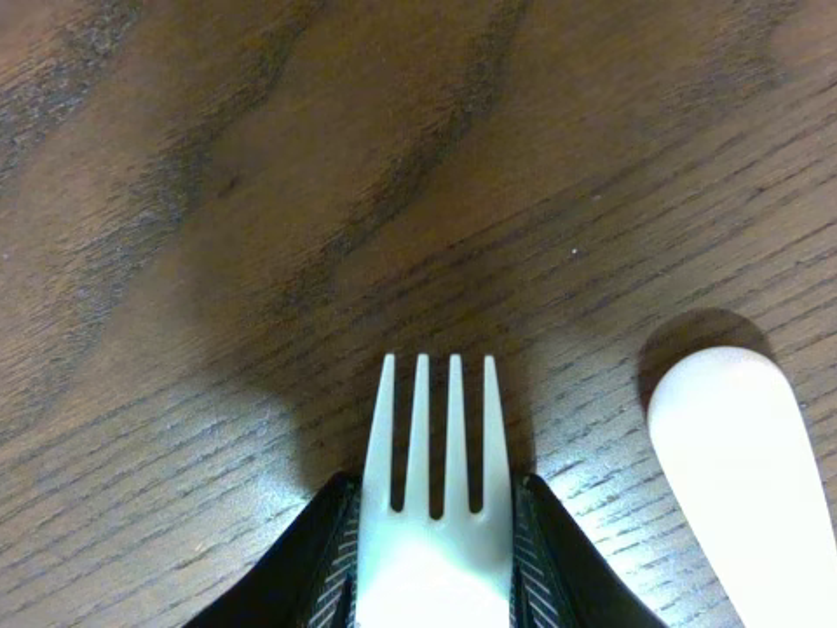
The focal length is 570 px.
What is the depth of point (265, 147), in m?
0.078
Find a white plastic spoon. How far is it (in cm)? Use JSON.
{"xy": [733, 447], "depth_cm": 8.3}
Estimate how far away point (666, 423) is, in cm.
8.5
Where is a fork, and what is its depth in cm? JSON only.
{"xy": [433, 560], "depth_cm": 8.4}
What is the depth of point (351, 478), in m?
0.092
